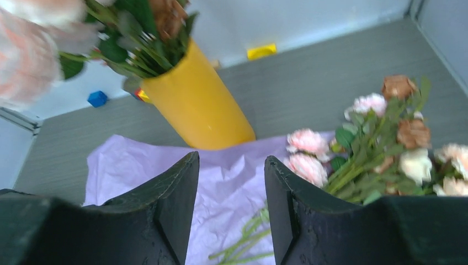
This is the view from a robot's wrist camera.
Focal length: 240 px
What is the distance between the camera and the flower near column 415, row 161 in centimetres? Approx. 33.3 cm.
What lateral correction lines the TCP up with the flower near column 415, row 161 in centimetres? 25.6 cm right.
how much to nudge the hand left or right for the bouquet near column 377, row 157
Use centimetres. 21.9 cm right.
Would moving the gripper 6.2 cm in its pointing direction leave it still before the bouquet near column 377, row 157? Yes.
